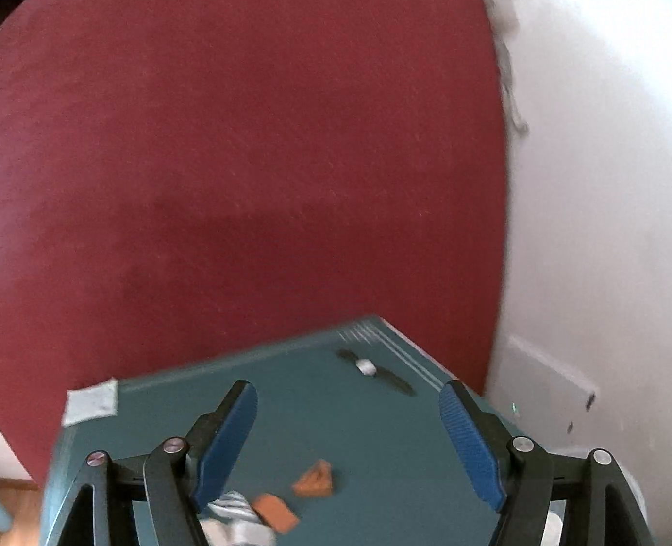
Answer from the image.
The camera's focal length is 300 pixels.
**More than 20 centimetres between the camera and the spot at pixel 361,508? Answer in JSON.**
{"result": true}

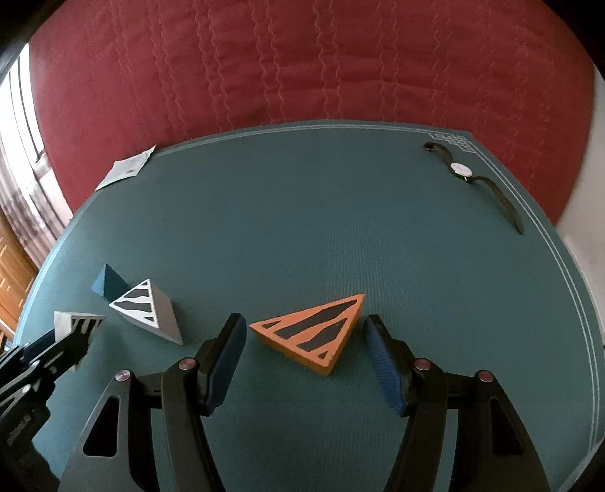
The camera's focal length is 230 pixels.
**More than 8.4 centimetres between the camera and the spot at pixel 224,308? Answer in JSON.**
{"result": true}

